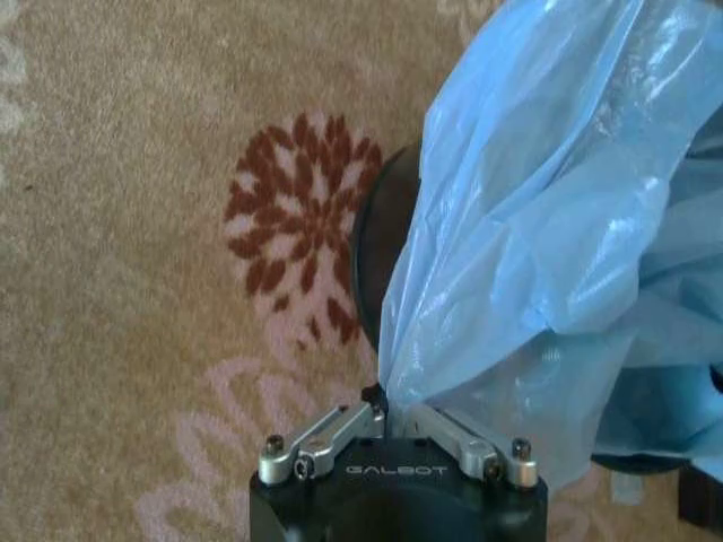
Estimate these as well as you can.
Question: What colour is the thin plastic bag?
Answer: The plastic bag is light blue.

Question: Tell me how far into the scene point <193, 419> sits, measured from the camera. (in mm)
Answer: 357 millimeters

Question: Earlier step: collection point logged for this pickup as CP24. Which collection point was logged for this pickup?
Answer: Collection point CP24

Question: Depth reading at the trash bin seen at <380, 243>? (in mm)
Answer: 397 millimeters

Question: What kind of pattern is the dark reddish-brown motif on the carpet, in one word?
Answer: Floral

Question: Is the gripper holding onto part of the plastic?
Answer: Yes, the gripper's fingers are pinching the plastic.

